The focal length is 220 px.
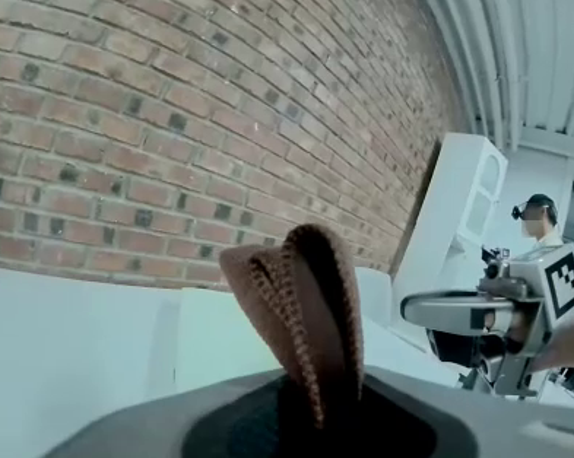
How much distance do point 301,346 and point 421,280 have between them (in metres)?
1.316

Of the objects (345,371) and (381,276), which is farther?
(381,276)

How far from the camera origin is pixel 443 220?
109.3cm

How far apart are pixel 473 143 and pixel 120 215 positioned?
1.657 m

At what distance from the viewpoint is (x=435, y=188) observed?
1170 mm

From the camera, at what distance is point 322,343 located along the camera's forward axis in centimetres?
7.9

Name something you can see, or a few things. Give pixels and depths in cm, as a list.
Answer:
- brown cloth (305, 315): 8.2 cm

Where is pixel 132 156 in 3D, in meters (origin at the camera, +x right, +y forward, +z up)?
(-0.347, 0.456, 0.168)

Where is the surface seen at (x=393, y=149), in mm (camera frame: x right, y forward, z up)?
(511, 999, 410)

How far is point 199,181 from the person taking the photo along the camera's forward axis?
22.02 inches

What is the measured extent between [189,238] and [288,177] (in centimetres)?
34.7

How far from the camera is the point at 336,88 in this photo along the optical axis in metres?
0.715

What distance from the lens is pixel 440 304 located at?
0.156 m

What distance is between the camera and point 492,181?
1013 millimetres

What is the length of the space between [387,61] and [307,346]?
1.168 m

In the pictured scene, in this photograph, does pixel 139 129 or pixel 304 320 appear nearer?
pixel 304 320

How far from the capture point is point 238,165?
0.607 m

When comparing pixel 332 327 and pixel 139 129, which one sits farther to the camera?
pixel 139 129
